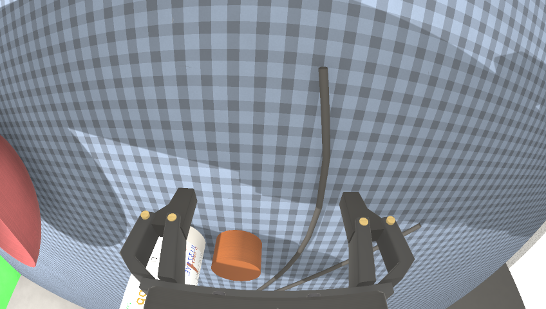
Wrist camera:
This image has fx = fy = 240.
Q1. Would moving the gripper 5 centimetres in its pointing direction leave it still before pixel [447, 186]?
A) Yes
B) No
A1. B

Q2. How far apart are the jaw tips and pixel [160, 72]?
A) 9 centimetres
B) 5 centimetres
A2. A

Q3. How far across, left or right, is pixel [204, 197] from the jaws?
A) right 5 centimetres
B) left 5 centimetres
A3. B

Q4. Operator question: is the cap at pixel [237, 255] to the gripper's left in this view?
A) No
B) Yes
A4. B

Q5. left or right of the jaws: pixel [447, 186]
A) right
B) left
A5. A

